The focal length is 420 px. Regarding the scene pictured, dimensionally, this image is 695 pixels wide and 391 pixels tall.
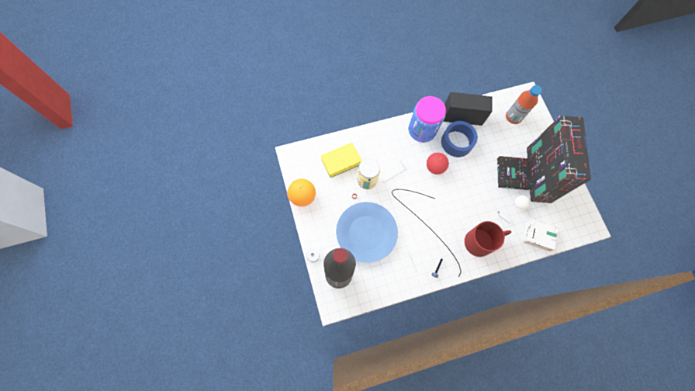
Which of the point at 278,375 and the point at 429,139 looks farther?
the point at 278,375

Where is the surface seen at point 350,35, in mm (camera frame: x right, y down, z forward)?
(21, -947, 2463)

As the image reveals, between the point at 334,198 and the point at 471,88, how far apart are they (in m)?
1.509

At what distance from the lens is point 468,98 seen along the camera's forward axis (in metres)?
1.229

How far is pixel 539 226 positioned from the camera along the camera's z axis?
1.179m

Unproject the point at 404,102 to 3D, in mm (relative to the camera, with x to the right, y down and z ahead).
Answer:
(319, -523, 2333)

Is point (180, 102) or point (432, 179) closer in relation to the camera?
point (432, 179)

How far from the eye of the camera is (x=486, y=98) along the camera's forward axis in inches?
48.45

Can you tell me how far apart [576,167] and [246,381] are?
1590mm

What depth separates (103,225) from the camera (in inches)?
81.19

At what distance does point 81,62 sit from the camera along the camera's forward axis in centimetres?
234.9

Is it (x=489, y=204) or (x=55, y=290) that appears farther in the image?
(x=55, y=290)

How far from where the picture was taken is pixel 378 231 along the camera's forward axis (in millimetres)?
1183

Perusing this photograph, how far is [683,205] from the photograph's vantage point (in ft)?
7.183

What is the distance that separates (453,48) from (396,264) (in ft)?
5.716

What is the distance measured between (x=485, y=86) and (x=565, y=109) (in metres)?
0.463

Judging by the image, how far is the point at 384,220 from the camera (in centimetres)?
118.8

